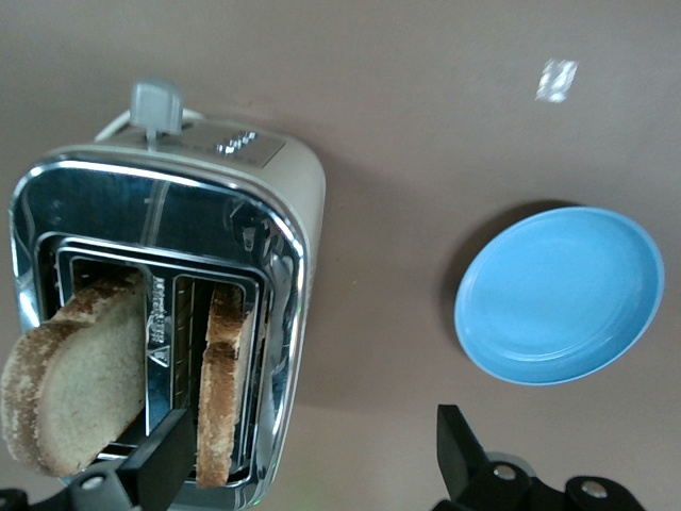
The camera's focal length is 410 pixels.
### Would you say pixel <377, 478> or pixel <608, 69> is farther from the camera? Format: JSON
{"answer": "pixel <377, 478>"}

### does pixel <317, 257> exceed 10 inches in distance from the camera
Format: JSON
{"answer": true}

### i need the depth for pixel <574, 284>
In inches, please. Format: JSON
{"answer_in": 16.1}

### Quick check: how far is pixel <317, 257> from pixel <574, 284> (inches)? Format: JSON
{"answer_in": 10.1}

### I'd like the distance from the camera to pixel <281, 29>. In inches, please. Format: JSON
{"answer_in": 12.7}

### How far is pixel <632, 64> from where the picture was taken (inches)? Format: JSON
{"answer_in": 13.2}

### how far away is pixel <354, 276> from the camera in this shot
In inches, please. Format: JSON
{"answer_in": 16.2}

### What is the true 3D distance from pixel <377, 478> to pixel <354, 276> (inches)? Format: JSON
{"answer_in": 11.6}

